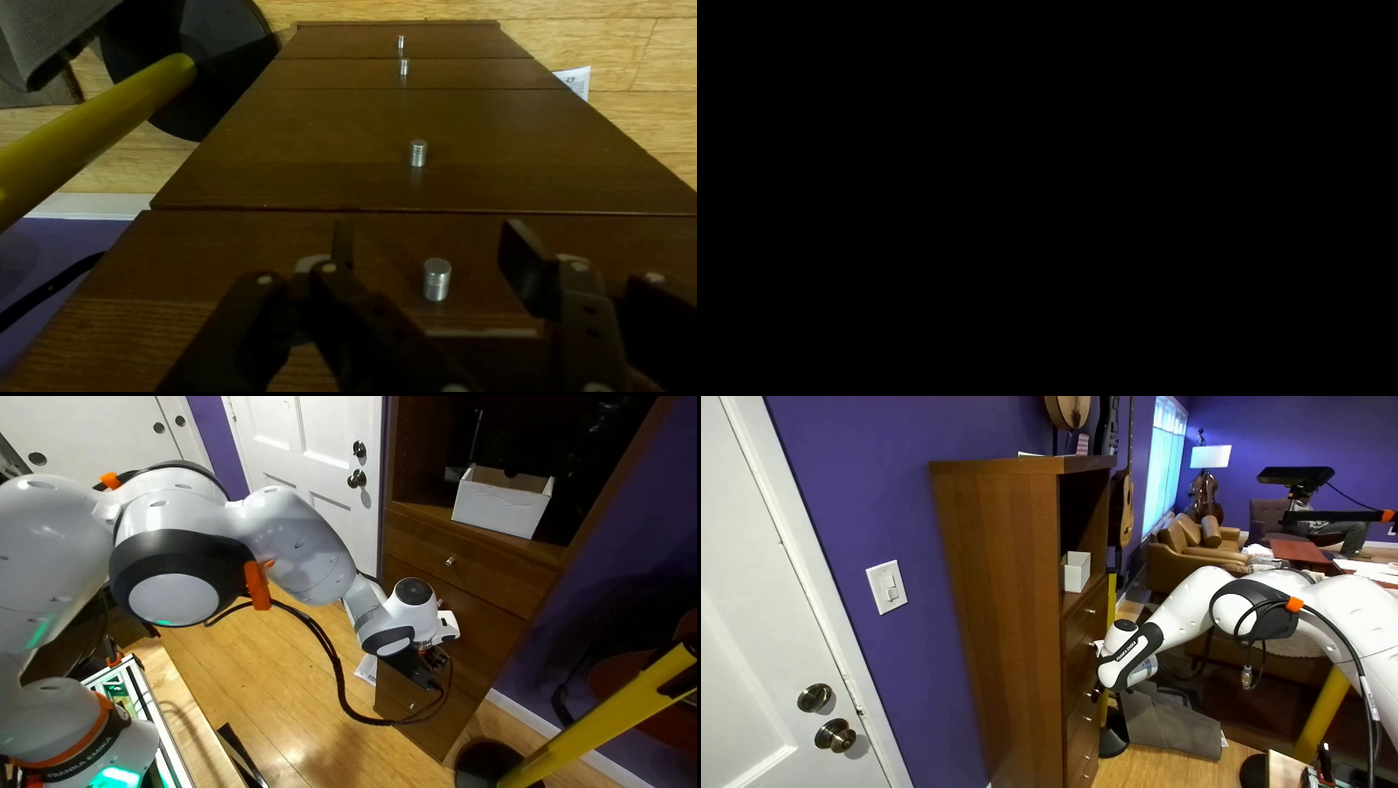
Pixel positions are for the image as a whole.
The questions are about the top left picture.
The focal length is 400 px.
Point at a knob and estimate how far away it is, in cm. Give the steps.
Pixel: (437, 279)
Opposite edges: (436, 302), (438, 257)
Apparent span = sqrt((438 - 436)^2 + (302 - 257)^2) = 45 px
True span ≈ 2.0 cm
Depth = focal length * true span / apparent span = 400 * 2.0 / 45 = 17.8 cm
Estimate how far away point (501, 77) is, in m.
0.461
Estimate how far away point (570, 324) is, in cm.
8.9
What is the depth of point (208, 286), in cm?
19.5
